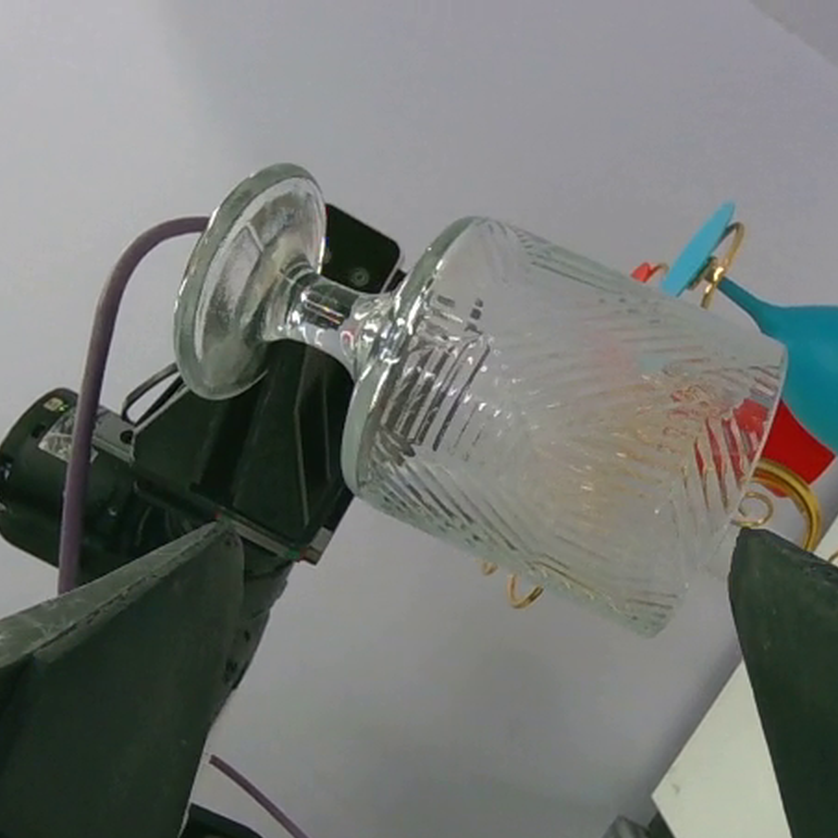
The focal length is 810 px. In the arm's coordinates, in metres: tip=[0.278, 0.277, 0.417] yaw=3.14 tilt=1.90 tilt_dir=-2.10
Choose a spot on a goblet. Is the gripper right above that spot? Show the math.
Goblet: at (548, 443)
Going straight down, the gripper lands at: (623, 629)
Offset right in the picture: about 0.021 m (measured parallel to the ground, though from here the point appears left of the landing spot)
Offset up in the picture: about 0.005 m
Picture right, in the arm's axes = (cos(yaw), sin(yaw)) = (cos(3.14), sin(3.14)) = (-1.000, 0.002)
Picture up, in the arm's axes = (-sin(yaw), cos(yaw)) = (-0.002, -1.000)
Move = offset right * picture right + offset up * picture up = 0.021 * (-1.000, 0.002) + 0.005 * (-0.002, -1.000) = (-0.021, -0.005) m
New position = tip + move = (0.278, 0.277) + (-0.021, -0.005) = (0.257, 0.272) m
Length of the move = sqrt((-0.021)^2 + (-0.005)^2) = 0.022 m
Lined up (within 0.02 m)? 0.022 >= 0.02, so no
